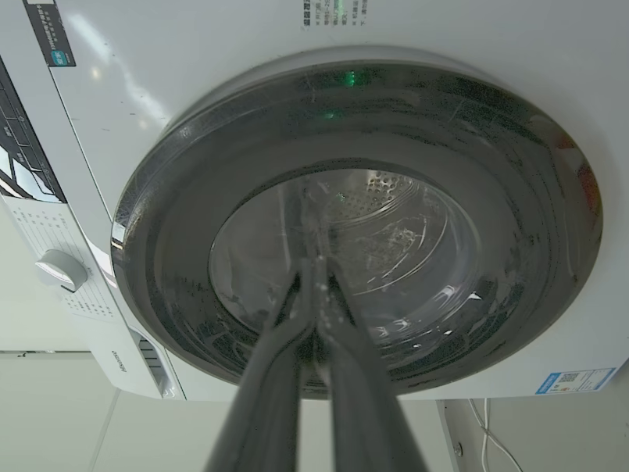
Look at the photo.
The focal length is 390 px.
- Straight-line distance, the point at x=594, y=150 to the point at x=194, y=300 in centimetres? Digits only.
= 44.1
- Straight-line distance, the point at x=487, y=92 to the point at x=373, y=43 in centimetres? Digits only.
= 9.5
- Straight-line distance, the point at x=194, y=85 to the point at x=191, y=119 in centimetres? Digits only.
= 4.6
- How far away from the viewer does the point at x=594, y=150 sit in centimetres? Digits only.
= 37.7
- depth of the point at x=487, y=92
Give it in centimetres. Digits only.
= 28.8
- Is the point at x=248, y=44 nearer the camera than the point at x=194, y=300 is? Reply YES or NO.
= YES
